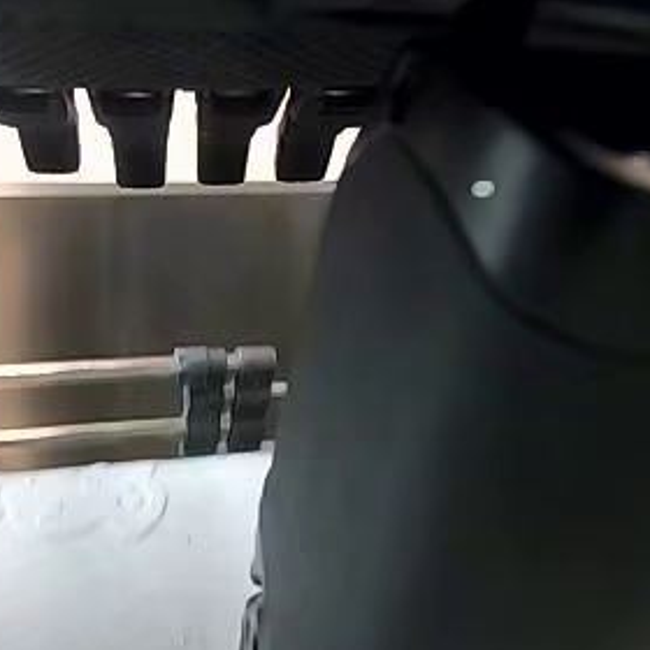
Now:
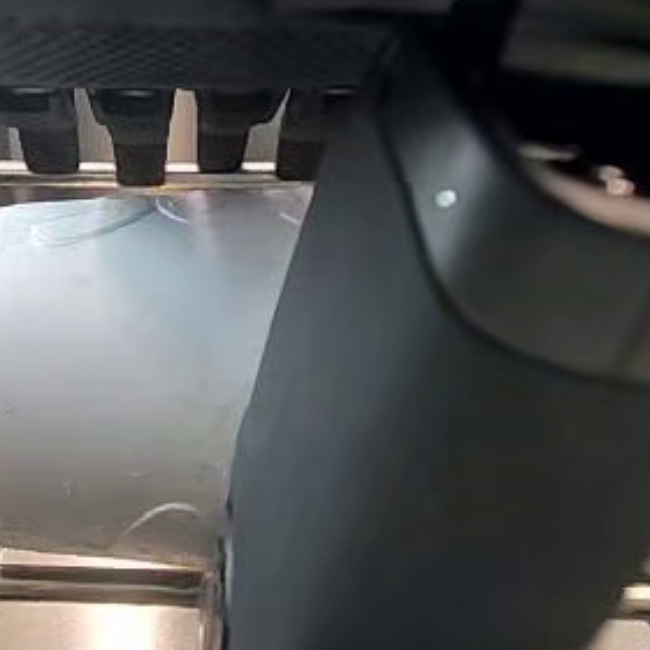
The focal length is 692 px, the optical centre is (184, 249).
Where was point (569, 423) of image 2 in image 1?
on the gripper
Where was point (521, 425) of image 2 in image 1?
on the gripper
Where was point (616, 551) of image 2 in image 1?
on the gripper
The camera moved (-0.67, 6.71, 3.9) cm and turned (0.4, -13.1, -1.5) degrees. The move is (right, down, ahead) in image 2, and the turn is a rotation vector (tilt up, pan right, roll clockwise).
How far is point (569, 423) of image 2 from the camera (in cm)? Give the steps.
In image 1: it moves with the camera, so can't triangulate
Depth ≈ 4.7 cm
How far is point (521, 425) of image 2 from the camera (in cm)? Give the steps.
In image 1: it moves with the camera, so can't triangulate
Depth ≈ 4.8 cm
